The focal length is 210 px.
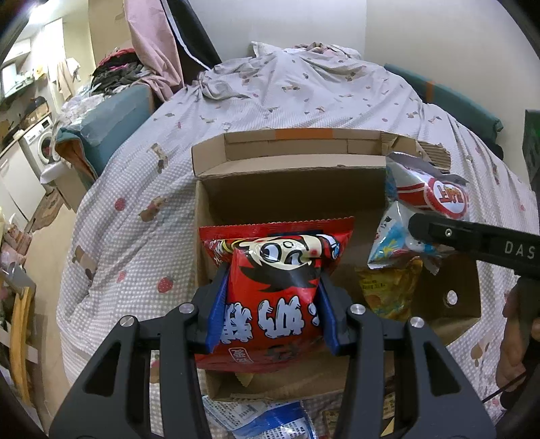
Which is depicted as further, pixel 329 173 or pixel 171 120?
pixel 171 120

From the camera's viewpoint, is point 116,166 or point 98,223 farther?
point 116,166

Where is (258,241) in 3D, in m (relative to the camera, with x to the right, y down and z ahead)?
(-0.007, 0.014, 0.111)

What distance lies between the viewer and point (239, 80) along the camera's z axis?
82.6 cm

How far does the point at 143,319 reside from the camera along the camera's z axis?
0.680 ft

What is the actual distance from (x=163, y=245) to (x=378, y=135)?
41.1 cm

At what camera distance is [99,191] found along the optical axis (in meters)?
0.280

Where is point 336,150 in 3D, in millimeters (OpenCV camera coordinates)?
(112, -114, 334)

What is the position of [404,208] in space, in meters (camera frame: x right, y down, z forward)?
(0.098, -0.006, 0.131)

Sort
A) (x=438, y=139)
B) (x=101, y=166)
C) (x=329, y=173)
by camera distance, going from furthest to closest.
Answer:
(x=438, y=139) > (x=101, y=166) > (x=329, y=173)

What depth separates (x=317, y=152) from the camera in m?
0.332

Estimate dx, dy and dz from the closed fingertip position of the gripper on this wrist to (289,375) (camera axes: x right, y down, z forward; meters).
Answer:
(0.016, 0.104, 0.012)

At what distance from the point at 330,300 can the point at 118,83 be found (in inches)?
34.18

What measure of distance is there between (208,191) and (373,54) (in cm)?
182.3

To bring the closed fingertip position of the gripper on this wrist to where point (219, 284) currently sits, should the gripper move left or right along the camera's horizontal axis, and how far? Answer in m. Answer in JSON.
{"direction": "left", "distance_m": 0.024}

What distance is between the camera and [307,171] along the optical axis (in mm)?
170

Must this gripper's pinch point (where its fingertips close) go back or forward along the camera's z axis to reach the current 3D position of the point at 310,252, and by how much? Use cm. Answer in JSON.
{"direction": "back", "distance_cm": 2.7}

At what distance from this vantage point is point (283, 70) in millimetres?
811

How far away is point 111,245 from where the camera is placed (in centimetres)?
26.8

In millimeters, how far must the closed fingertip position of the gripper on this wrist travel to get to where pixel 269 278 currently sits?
41

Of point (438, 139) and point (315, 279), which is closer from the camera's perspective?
point (315, 279)

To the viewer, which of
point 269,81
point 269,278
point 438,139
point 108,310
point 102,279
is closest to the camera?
point 269,278

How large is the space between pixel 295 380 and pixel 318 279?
0.370ft

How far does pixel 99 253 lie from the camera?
0.258 m

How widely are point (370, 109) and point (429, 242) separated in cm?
63.0

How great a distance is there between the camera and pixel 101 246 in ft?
0.861

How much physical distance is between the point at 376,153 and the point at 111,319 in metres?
0.510
